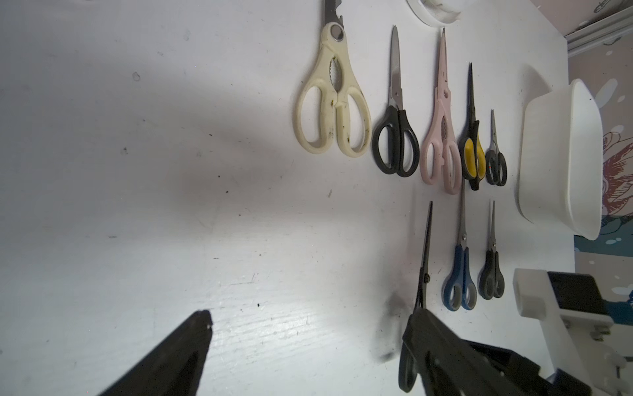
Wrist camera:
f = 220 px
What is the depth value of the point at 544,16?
0.496 m.
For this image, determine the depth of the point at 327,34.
0.209 m.
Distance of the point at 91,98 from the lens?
0.139 m.
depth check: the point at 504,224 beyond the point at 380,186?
Yes.
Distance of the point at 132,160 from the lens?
0.147 m.
